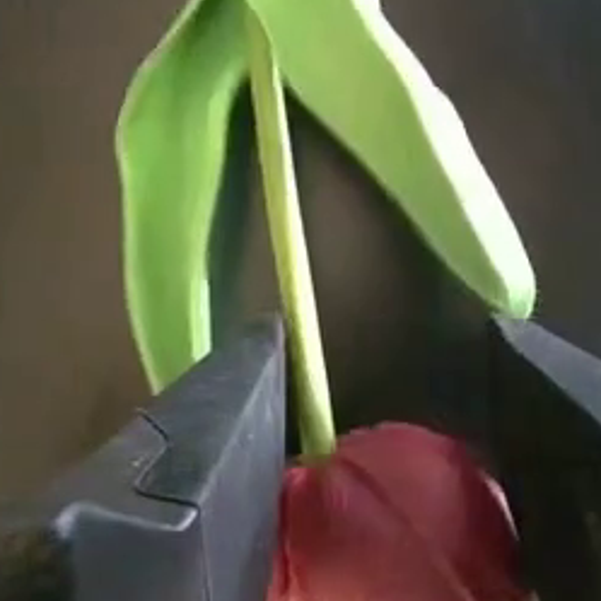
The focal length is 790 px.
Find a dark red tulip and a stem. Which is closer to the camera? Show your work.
Dark red tulip: pixel (399, 553), depth ≈ 8.1 cm
Stem: pixel (281, 201), depth ≈ 10.7 cm
Comparison: 8.1 < 10.7
Closer to the camera: dark red tulip
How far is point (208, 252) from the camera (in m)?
0.113
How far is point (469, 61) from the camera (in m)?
0.127
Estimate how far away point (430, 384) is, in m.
0.113
